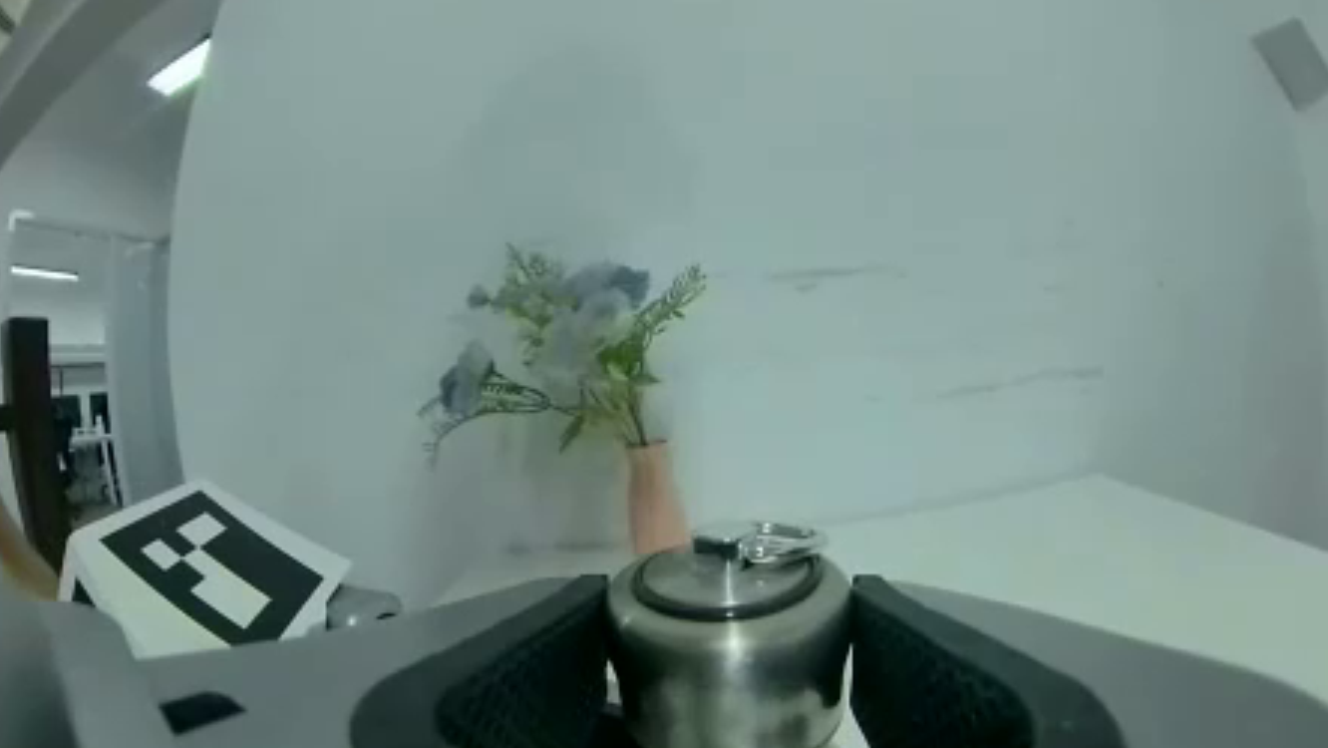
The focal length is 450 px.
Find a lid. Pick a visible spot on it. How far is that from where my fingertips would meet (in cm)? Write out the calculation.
Where the fingertips would meet: at (693, 576), depth ≈ 10.7 cm
Lid: at (752, 566), depth ≈ 9.7 cm
Forward = object depth - fingertip depth = 9.7 - 10.7 = -1.0 cm
Right of the fingertips ≈ 1.4 cm
Down from the fingertips ≈ -0.7 cm
Straight-line distance = sqrt(forward^2 + right^2 + down^2) = sqrt((-1.0)^2 + 1.4^2 + (-0.7)^2) = 1.9 cm
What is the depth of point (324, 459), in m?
0.463
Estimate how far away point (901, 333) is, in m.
0.498
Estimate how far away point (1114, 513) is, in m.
0.392
